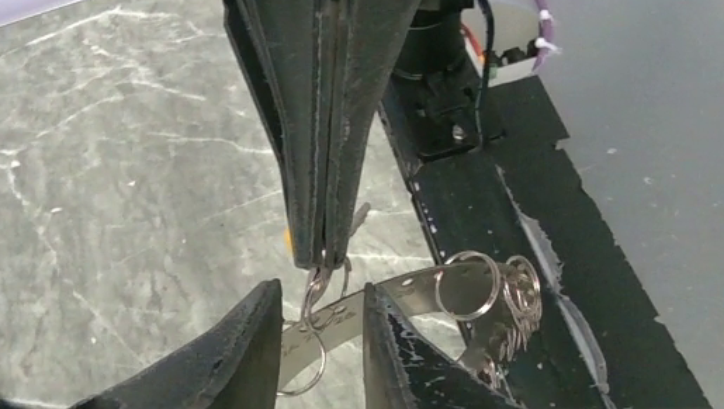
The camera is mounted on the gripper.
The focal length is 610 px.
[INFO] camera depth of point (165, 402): 7.5 cm
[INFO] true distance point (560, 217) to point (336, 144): 32.4 cm
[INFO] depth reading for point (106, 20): 61.0 cm
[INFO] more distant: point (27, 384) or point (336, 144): point (27, 384)
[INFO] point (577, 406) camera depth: 36.2 cm
